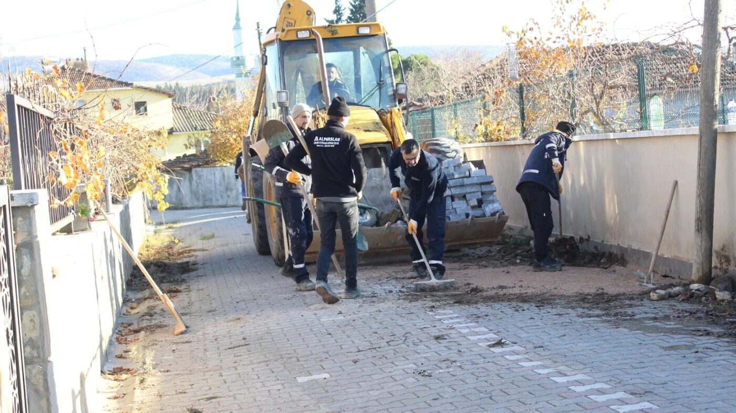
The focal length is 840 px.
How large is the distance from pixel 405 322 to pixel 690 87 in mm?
4048

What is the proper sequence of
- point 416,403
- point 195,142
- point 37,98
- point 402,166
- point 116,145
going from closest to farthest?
point 416,403 → point 37,98 → point 402,166 → point 116,145 → point 195,142

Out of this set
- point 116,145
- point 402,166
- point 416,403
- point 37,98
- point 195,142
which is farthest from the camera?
point 195,142

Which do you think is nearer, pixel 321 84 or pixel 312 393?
pixel 312 393

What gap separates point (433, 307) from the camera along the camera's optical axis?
26.0 ft

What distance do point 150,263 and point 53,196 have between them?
19.7ft

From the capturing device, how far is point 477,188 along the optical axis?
10.9 metres

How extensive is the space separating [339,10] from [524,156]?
144 ft

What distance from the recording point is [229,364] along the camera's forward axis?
21.4ft

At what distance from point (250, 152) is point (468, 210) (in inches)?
142

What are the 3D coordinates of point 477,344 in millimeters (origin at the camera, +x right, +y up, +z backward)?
(831, -1047, -6371)

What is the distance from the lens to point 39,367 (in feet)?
13.1

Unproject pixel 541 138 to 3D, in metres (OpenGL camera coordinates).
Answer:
(2.15, 0.84, -10.41)

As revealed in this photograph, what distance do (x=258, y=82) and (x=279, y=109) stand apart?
5.60 feet

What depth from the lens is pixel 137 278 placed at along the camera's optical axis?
11414 millimetres

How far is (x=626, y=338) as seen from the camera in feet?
20.7

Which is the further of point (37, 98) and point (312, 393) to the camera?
point (37, 98)

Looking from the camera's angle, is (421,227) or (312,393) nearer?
(312,393)

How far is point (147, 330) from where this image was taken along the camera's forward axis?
26.6ft

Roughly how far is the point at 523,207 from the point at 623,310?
19.1 ft

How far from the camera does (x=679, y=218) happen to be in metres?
8.91

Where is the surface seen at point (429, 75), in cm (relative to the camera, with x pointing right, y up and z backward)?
(281, 593, -3816)

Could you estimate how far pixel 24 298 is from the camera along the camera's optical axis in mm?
3959
